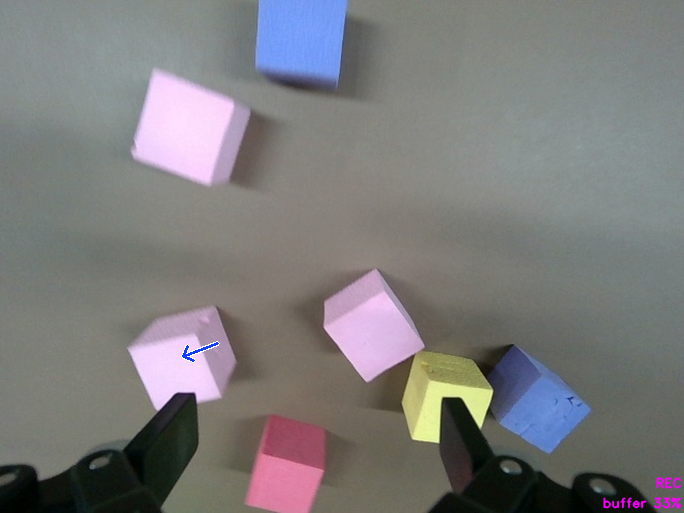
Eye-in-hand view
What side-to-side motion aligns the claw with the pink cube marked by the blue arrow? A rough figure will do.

5 inches to the left

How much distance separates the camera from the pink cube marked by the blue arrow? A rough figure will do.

13 inches

